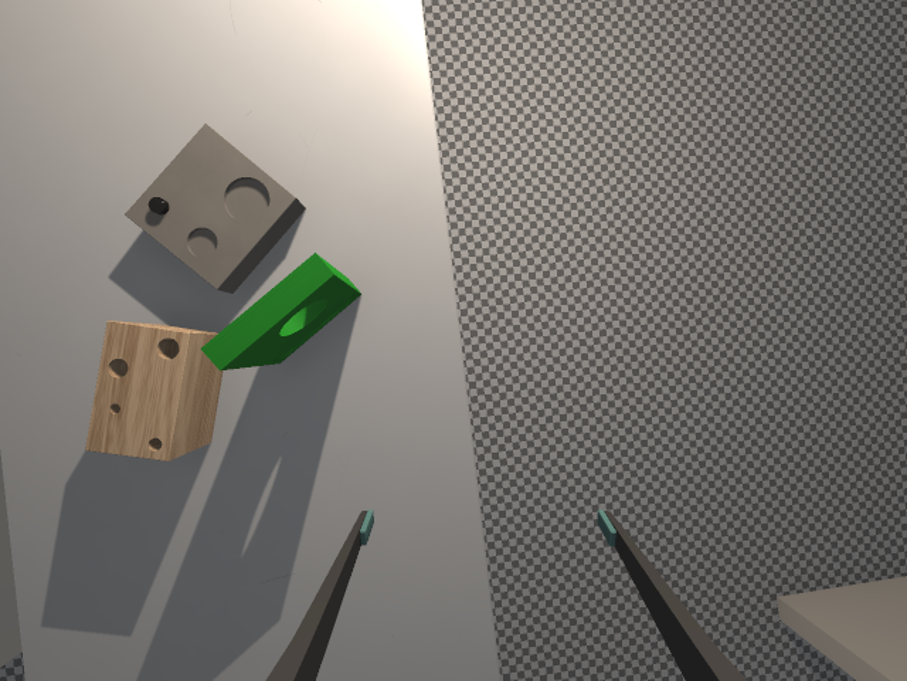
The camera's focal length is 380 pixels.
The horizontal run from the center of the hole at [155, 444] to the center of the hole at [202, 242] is 0.196 m.
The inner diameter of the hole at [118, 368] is 0.018 m.
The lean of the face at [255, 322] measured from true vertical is 90 degrees.
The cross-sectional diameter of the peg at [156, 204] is 0.016 m.
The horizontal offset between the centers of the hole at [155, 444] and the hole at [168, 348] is 0.088 m.
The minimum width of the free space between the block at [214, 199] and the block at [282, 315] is 0.068 m.
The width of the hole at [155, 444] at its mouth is 0.012 m.
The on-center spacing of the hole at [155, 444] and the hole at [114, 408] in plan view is 0.048 m.
